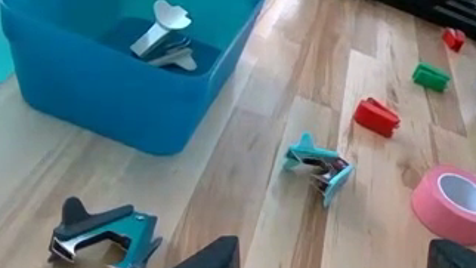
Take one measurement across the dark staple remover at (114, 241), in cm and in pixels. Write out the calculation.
True span ≈ 4.6 cm
Endpoints: (60, 217), (149, 257)
Span in the image = sqrt((149 - 60)^2 + (257 - 217)^2) = 98 px
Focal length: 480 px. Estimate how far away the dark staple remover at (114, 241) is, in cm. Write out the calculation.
Depth = focal length * true span / span in the image = 480 * 4.6 / 98 = 22.5 cm
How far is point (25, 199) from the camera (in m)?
0.256
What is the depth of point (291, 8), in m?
0.575
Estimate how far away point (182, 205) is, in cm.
29.1
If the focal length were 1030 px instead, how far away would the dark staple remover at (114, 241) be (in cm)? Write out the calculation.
Depth = focal length * true span / span in the image = 1030 * 4.6 / 98 = 48.3 cm
